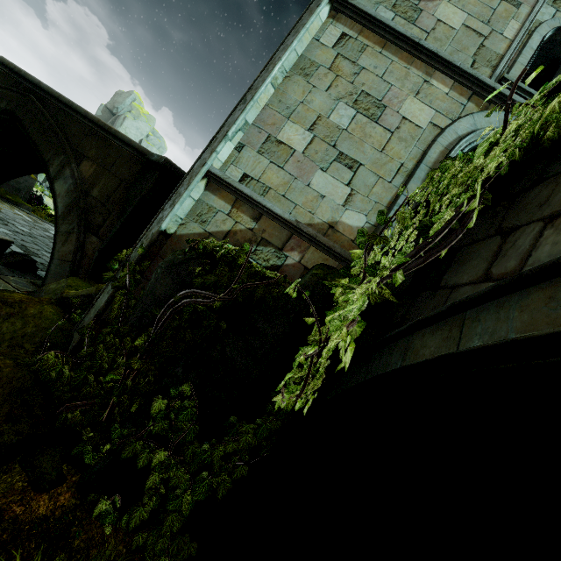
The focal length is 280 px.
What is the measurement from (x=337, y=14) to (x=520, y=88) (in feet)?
13.7

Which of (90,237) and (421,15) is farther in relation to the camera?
(90,237)

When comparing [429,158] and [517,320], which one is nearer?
[517,320]

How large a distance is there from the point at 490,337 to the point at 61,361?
520 cm

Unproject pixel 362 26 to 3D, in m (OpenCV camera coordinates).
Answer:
(1.70, -5.26, 5.81)

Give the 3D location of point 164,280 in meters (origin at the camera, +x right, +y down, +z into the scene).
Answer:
(-1.84, 0.01, 4.43)

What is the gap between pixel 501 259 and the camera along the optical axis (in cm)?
180

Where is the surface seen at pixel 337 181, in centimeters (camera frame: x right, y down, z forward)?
(110, -194, 546)

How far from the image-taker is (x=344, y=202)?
17.8ft

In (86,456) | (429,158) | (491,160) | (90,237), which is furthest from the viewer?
(90,237)

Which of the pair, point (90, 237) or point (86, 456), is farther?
point (90, 237)

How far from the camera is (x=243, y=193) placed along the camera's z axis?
17.4 ft

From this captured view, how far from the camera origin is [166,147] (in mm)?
48312

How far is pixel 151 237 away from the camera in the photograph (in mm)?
5043

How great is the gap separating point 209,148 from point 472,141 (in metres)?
5.23

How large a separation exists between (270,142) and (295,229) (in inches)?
72.3

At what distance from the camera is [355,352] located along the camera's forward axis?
10.7ft

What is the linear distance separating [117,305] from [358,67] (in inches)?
255

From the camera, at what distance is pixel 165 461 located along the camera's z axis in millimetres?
3525

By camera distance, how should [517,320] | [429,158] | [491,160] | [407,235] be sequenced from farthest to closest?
[429,158] > [407,235] > [491,160] > [517,320]

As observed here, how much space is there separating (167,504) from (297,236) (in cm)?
437

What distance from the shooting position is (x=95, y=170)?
26.1 ft

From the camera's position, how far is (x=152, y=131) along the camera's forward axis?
45.8 metres
